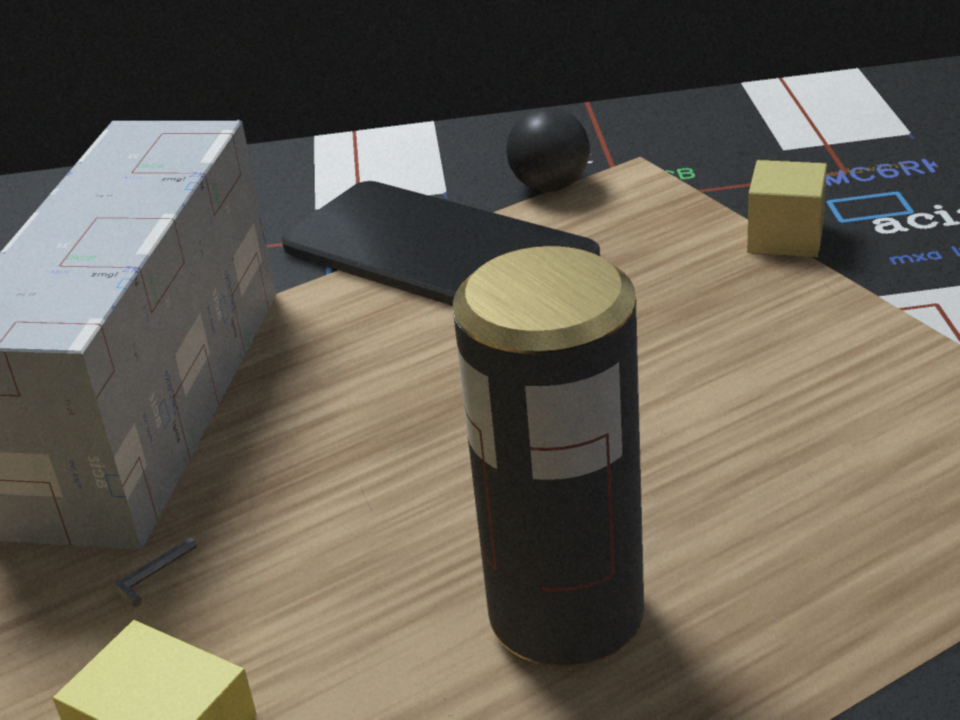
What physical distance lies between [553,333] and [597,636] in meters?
0.118

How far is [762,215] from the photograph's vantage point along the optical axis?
651 millimetres

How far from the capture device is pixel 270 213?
73.9 cm

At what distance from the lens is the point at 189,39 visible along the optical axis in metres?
0.959

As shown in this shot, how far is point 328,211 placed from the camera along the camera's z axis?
0.717 meters

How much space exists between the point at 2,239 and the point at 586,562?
436 millimetres

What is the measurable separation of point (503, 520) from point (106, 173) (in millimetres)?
258

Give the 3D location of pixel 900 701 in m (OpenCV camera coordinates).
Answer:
(0.132, 0.107, 0.442)

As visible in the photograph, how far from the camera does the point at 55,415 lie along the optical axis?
0.496m

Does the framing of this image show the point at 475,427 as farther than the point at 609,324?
Yes

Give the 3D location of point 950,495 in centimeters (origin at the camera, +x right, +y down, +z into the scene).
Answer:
(17.2, 5.0, 51.6)

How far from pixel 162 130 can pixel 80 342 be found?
0.537 ft

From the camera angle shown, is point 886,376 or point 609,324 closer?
point 609,324

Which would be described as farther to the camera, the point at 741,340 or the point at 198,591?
the point at 741,340

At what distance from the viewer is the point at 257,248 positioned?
642 millimetres

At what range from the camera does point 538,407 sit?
0.399 metres

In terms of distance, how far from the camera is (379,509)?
0.537 meters

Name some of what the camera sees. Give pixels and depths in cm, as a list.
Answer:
- block (786, 208): 64.5 cm
- can (555, 450): 40.7 cm
